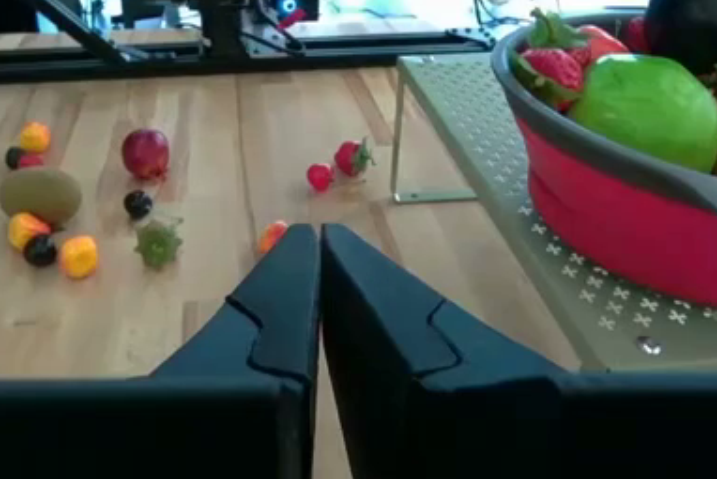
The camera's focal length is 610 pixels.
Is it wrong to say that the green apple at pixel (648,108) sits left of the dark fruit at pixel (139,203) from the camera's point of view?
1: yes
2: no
1
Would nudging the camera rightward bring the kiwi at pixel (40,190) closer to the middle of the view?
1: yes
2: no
2
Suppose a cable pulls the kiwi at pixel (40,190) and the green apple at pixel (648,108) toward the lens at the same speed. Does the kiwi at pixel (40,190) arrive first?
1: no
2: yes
1
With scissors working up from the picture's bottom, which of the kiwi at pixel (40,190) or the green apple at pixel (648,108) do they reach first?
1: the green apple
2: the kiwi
2
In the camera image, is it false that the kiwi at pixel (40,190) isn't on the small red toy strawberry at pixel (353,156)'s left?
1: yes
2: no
1
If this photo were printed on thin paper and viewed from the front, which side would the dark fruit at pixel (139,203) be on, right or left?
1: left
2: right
1
